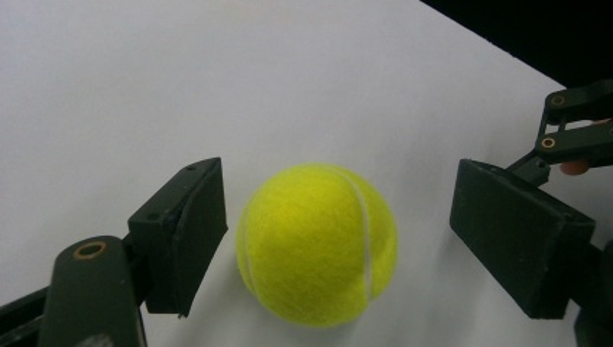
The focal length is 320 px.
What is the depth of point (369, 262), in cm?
10.9
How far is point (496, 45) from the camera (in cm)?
31.7
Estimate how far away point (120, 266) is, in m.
0.06
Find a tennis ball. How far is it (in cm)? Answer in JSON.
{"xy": [318, 243], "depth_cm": 10.4}
